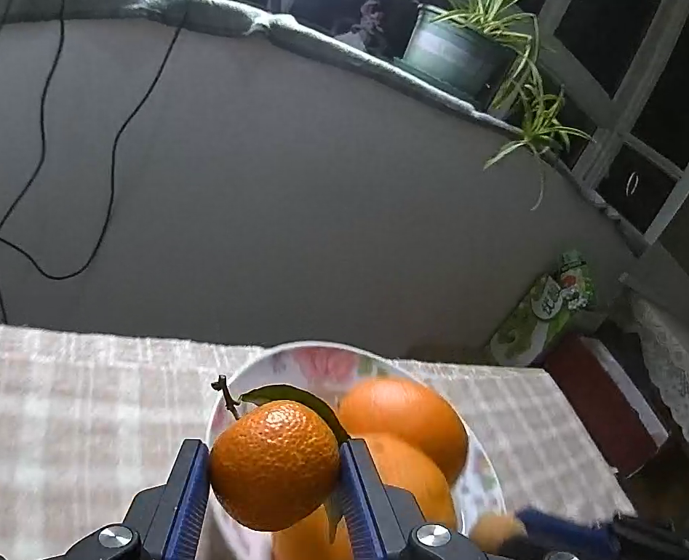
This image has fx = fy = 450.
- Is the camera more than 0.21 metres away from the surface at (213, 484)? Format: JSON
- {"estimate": false}
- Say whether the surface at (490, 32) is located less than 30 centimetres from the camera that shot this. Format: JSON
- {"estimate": false}
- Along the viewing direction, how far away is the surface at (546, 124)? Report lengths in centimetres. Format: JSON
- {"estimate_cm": 47.6}
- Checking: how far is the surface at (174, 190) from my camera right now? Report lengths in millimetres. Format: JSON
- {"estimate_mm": 480}
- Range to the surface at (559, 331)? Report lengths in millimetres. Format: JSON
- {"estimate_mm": 835}
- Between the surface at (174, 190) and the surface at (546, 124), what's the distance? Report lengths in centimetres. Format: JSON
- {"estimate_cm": 44.3}
